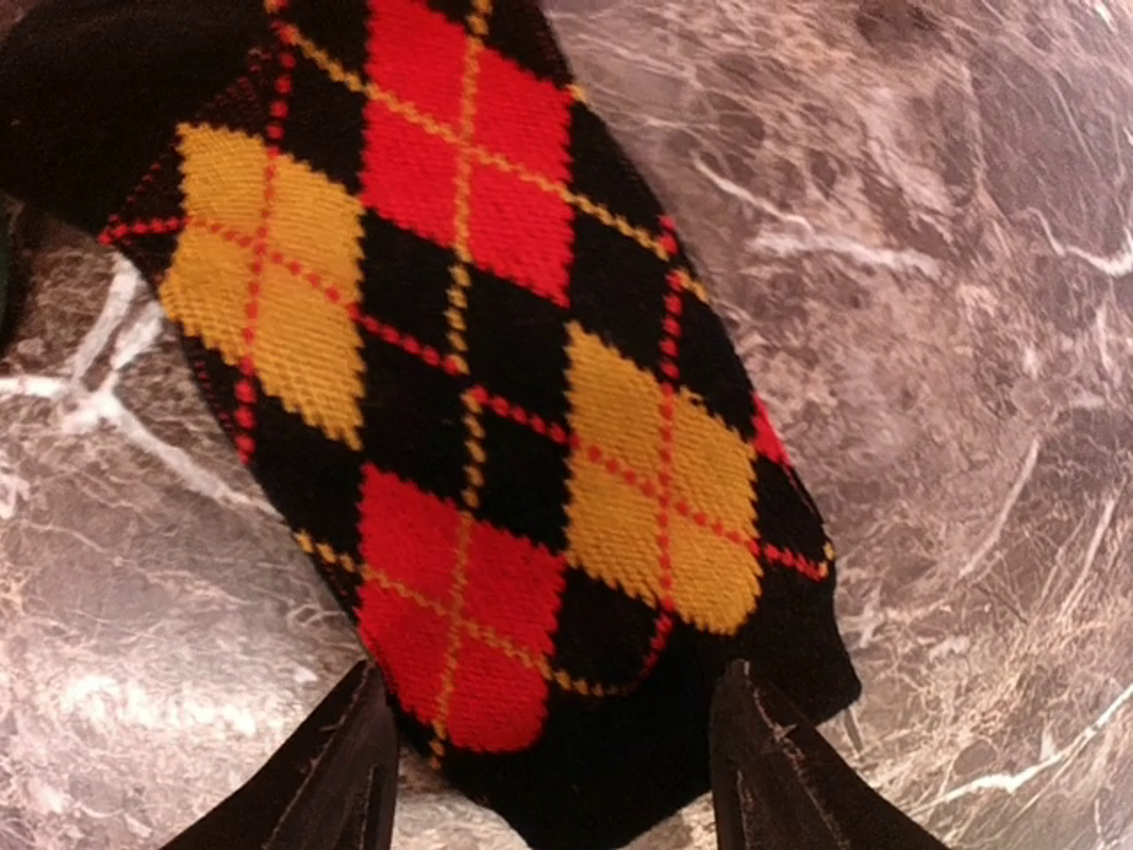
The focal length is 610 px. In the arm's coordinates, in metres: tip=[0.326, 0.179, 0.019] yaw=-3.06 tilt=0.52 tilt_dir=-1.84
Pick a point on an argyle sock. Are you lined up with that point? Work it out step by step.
Argyle sock: pixel (457, 346)
Where the gripper would land: (552, 732)
Gap right in the picture ≈ -0.015 m
Gap up in the picture ≈ 0.063 m
Picture right, in the arm's axes = (cos(yaw), sin(yaw)) = (cos(-3.06), sin(-3.06)) = (-0.997, -0.082)
Picture up, in the arm's axes = (-sin(yaw), cos(yaw)) = (0.082, -0.997)
Move = gap right × picture right + gap up × picture up = -0.015 × (-0.997, -0.082) + 0.063 × (0.082, -0.997) = (0.020, -0.062) m
Goal = tip + move = (0.326, 0.179) + (0.020, -0.062) = (0.346, 0.117) m
Length of the move = √(0.020² + (-0.062)²) = 0.065 m
Lined up (within 0.02 m)? 0.065 ≥ 0.02, so no
